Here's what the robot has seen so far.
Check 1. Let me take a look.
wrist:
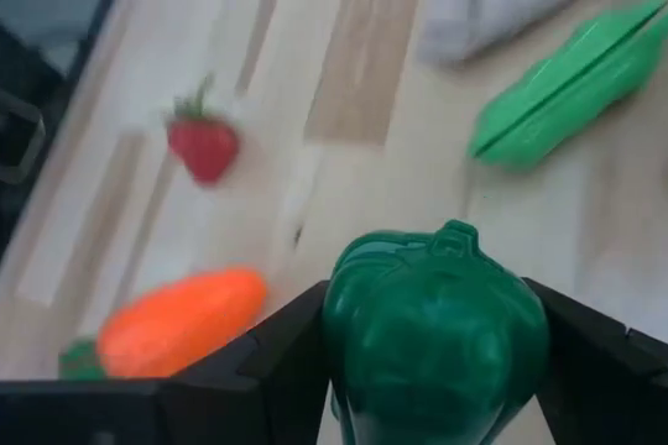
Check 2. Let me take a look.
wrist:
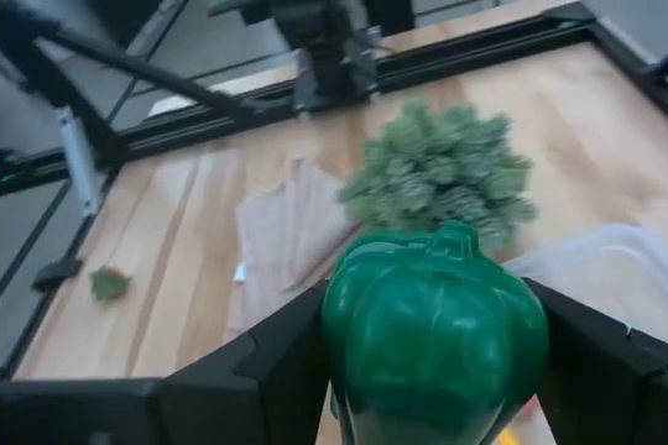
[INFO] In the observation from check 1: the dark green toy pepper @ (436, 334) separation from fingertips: 4.0 cm
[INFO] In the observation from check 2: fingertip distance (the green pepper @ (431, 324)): 4.0 cm
